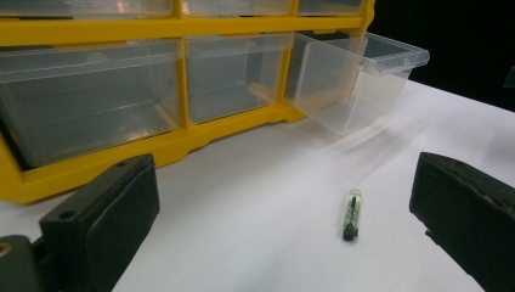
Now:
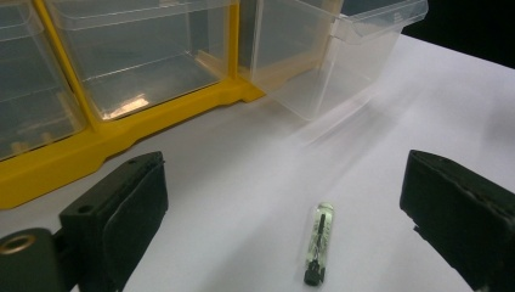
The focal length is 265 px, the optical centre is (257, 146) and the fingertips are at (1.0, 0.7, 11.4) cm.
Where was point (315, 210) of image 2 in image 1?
[347, 195]
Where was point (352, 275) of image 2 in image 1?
[379, 237]
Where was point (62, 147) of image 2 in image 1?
[163, 139]
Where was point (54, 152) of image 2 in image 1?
[157, 142]
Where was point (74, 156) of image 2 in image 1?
[171, 145]
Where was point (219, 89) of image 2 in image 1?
[269, 110]
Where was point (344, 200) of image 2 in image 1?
[369, 192]
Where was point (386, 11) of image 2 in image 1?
[398, 56]
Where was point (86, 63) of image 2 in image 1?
[192, 82]
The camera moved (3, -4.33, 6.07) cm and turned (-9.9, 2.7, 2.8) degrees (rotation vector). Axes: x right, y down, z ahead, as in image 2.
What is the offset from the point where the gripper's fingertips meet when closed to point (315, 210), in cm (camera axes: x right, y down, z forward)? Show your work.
Match in image 1: (347, 195)
Lens distortion: small
Corrected for the turn = (347, 195) rotated by (9.9, -2.7, -2.8) degrees = (333, 144)
Disparity in y = 144 - 210 = -66 px
Pixels from centre = 144 - 146 = -2 px
Depth = (focal length * move down - pixels from centre * move ahead) / disparity = (265 * (-4.33) - (-2) * 6.07) / (-66) = (-1147.45 - (-12.14)) / (-66) = -1135.31 / (-66) = 17.2 cm
Right of the camera = (x - centre x) * depth / focal length = (315 - 257) * 17.2 / 265 = 3.8 cm
Down from the camera = (y - centre y) * depth / focal length = (210 - 146) * 17.2 / 265 = 4.2 cm
Offset = (right, down, depth) - fingertips = (3.8, 4.2, 17.2) - (1.0, 0.7, 11.4) = (2.8, 3.5, 5.8) cm
If I closed now, would that point be between the fingertips? no
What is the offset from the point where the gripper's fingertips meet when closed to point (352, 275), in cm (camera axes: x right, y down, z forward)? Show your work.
Match in image 1: (379, 237)
Lens distortion: small
Corrected for the turn = (379, 237) rotated by (9.9, -2.7, -2.8) degrees = (363, 182)
Disparity in y = 182 - 275 = -93 px
Pixels from centre = 182 - 146 = 36 px
Depth = (focal length * move down - pixels from centre * move ahead) / disparity = (265 * (-4.33) - 36 * 6.07) / (-93) = (-1147.45 - 218.52) / (-93) = -1365.97 / (-93) = 14.7 cm
Right of the camera = (x - centre x) * depth / focal length = (352 - 257) * 14.7 / 265 = 5.3 cm
Down from the camera = (y - centre y) * depth / focal length = (275 - 146) * 14.7 / 265 = 7.2 cm
Offset = (right, down, depth) - fingertips = (5.3, 7.2, 14.7) - (1.0, 0.7, 11.4) = (4.3, 6.5, 3.3) cm
If I closed now, would that point be between the fingertips? no
